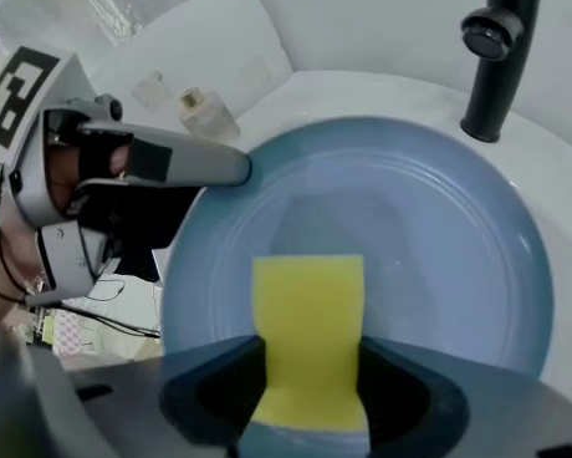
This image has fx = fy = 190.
farther item, the point at [210, 213] vs the yellow scrubber at [306, 332] - the point at [210, 213]
farther item, the point at [306, 400] vs the point at [333, 133] - the point at [333, 133]
farther item, the point at [238, 115] vs the point at [307, 285] - the point at [238, 115]
farther item, the point at [264, 81] vs the point at [239, 365] - the point at [264, 81]
3D dist the yellow scrubber at [306, 332] to the point at [333, 133] - 12.7 centimetres
true distance the point at [307, 285] to the point at [306, 400] - 6.6 centimetres
